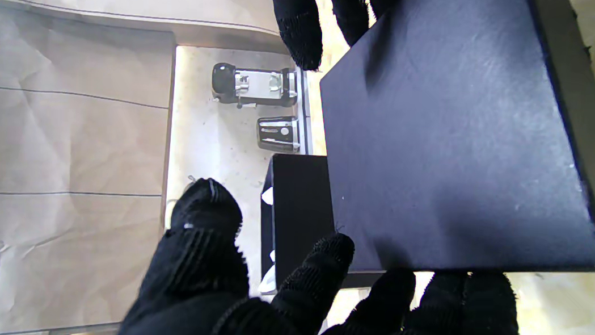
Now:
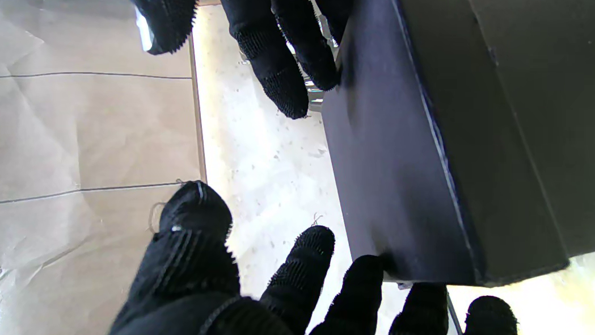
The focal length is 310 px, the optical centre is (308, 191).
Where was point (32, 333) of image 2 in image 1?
[23, 292]
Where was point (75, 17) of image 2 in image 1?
[79, 42]
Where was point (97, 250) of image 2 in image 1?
[76, 239]
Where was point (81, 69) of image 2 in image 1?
[79, 91]
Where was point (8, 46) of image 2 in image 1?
[20, 62]
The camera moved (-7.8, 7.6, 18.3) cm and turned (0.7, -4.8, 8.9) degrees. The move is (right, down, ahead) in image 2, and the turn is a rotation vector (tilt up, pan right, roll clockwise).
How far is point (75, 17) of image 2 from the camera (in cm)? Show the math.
Same point in image 1: (79, 42)
Lens distortion: small
Without the rotation = (79, 42) rotated by (-0.7, 4.8, -8.9) degrees = (100, 88)
Shift in y = 88 - 17 = 71 px
Pixels from centre = 88 - 191 = -103 px
Depth = (focal length · move down - pixels from centre · move ahead) / shift = (310 · 7.6 - (-103) · 18.3) / 71 = (2356 - (-1884.9)) / 71 = 4240.9 / 71 = 59.7 cm
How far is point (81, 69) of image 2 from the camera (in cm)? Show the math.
Same point in image 1: (79, 91)
Lens distortion: small
Without the rotation = (79, 91) rotated by (-0.7, 4.8, -8.9) degrees = (106, 133)
Shift in y = 133 - 69 = 64 px
Pixels from centre = 133 - 191 = -58 px
Depth = (focal length · move down - pixels from centre · move ahead) / shift = (310 · 7.6 - (-58) · 18.3) / 64 = (2356 - (-1061.4)) / 64 = 3417.4 / 64 = 53.4 cm
